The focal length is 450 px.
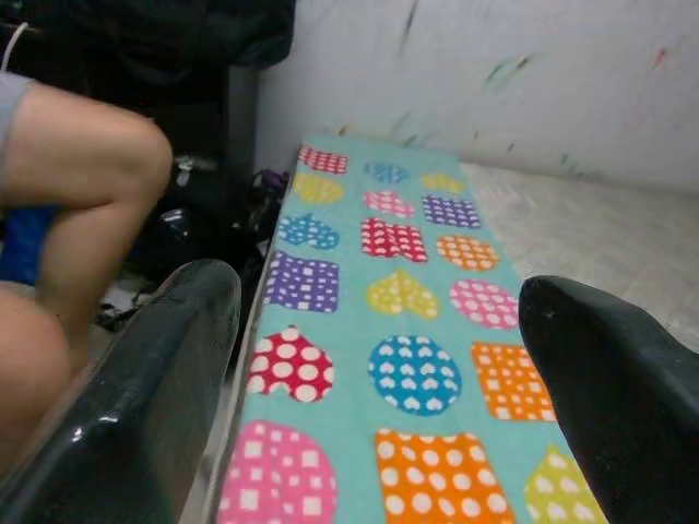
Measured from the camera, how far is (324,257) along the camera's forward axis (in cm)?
79.8

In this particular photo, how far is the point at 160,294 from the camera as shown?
7.9 cm

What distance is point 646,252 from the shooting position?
41.46 inches

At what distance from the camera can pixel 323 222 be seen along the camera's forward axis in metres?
0.891

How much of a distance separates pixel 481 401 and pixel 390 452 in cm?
15.7

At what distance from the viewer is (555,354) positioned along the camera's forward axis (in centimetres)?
8.8

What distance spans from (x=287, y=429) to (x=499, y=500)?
0.238 meters

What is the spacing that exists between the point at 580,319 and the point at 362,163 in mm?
1137

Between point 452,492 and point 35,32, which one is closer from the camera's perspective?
point 452,492

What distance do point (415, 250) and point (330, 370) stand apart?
365mm

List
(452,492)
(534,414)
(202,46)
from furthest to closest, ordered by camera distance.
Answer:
(202,46), (534,414), (452,492)

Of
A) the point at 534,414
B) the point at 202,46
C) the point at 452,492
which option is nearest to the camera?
the point at 452,492

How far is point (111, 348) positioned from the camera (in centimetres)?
6.4

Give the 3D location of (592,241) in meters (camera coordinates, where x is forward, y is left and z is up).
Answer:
(1.055, -0.570, 0.049)

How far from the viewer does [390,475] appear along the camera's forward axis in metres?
0.470

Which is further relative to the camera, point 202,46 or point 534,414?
point 202,46

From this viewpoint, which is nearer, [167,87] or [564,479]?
[564,479]

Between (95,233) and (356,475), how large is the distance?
54.7 cm

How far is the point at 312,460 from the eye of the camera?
47.3cm

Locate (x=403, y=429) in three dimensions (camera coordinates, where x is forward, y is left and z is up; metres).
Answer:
(0.523, -0.058, -0.199)

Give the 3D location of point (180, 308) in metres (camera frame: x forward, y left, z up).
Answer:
(0.072, 0.029, -0.008)

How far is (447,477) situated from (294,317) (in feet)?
0.991

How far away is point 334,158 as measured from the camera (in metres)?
1.171
